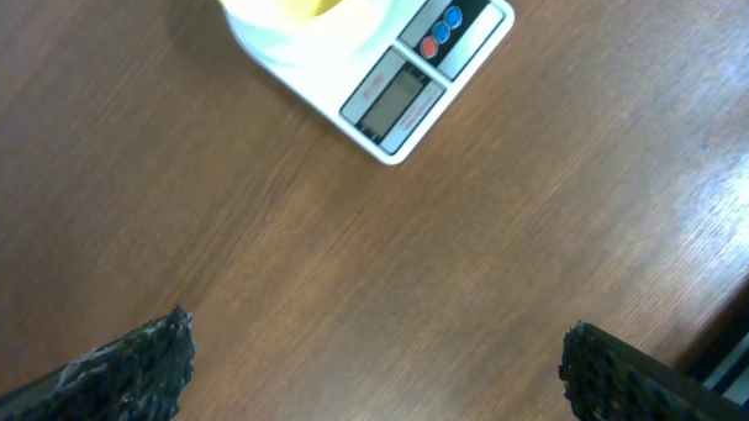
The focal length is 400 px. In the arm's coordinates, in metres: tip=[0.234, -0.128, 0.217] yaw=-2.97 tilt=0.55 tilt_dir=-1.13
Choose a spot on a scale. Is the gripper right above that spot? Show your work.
Scale: pixel (381, 91)
Spot straight below the gripper: (428, 262)
Gap right in the picture: about -0.035 m
Gap up in the picture: about 0.132 m
Picture right, in the arm's axes = (cos(yaw), sin(yaw)) = (cos(-2.97), sin(-2.97)) = (-0.985, -0.171)
Picture up, in the arm's axes = (-sin(yaw), cos(yaw)) = (0.171, -0.985)
Move = gap right * picture right + gap up * picture up = -0.035 * (-0.985, -0.171) + 0.132 * (0.171, -0.985) = (0.057, -0.124) m
Target = tip + move = (0.234, -0.128) + (0.057, -0.124) = (0.291, -0.252) m
Length of the move = sqrt(0.057^2 + (-0.124)^2) = 0.136 m
Lined up (within 0.02 m)? 0.136 >= 0.02, so no
